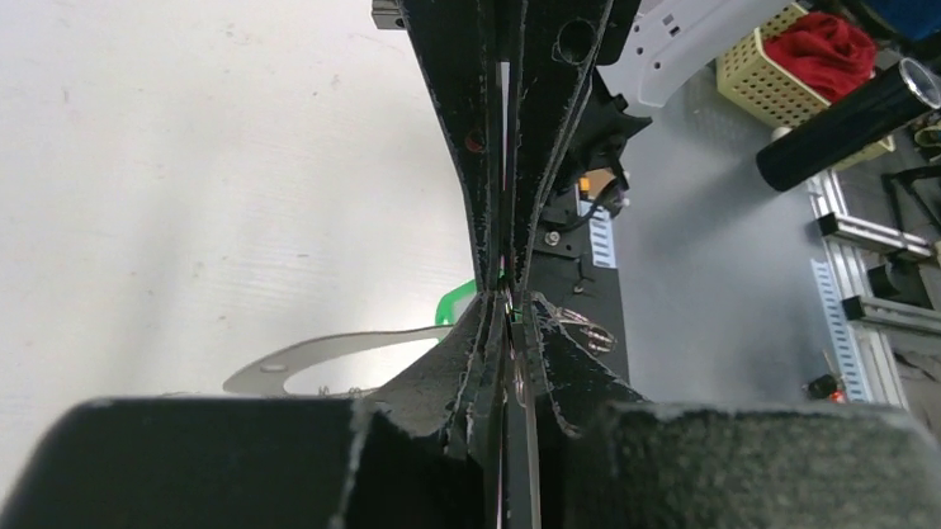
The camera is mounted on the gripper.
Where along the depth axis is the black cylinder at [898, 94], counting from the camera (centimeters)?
approx. 62.0 centimeters
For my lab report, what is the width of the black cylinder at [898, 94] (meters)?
approx. 0.063 meters
